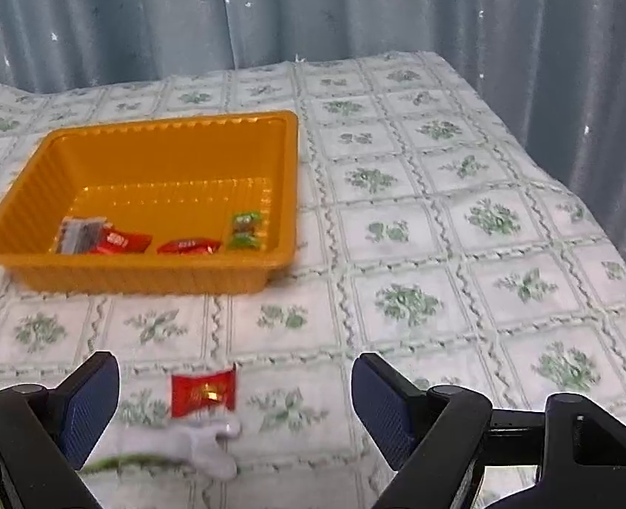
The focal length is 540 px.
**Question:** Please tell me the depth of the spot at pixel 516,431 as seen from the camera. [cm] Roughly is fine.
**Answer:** The spot at pixel 516,431 sits about 9 cm away.

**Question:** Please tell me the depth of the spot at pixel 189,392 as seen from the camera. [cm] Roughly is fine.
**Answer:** The spot at pixel 189,392 sits about 36 cm away.

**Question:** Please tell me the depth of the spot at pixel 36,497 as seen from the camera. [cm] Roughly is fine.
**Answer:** The spot at pixel 36,497 sits about 6 cm away.

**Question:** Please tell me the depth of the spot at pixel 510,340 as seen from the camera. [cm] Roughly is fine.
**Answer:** The spot at pixel 510,340 sits about 40 cm away.

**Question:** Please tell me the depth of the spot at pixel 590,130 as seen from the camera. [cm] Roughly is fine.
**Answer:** The spot at pixel 590,130 sits about 94 cm away.

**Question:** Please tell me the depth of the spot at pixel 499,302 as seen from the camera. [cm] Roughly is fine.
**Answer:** The spot at pixel 499,302 sits about 43 cm away.

